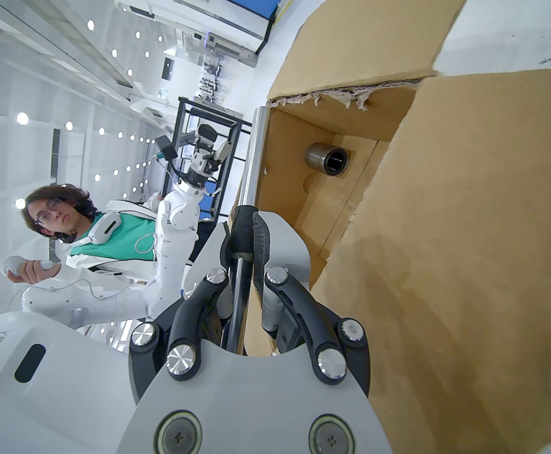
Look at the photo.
Query: Pixel 48,378 — depth? Roughly is fine.
Result: 0.29 meters
Query: Calculate the distance from pixel 41,362 to pixel 119,267. Roughly is fine.
Result: 0.65 meters
Query: Depth of pixel 119,267 from the viewer? Roughly is fine.
Result: 0.90 meters
Query: which of pixel 84,418 and pixel 278,62 does the camera see from farther away
Result: Pixel 278,62
Query: How far is pixel 49,360 located from pixel 278,62? Roughly is fine.
Result: 3.66 meters
